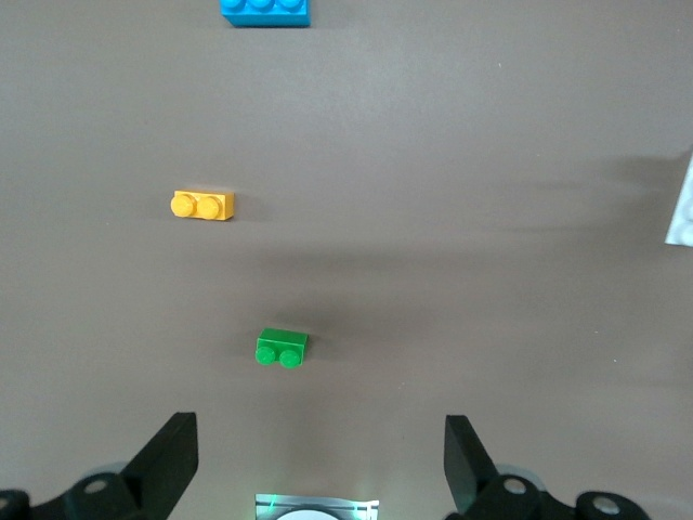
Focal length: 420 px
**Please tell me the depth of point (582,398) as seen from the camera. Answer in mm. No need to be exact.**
about 602 millimeters

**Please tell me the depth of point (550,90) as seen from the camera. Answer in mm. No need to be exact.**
about 499 millimeters

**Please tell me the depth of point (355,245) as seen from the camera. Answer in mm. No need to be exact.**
about 551 millimeters

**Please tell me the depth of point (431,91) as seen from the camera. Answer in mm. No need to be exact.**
about 502 millimeters

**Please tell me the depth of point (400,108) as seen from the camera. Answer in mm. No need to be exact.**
about 507 millimeters

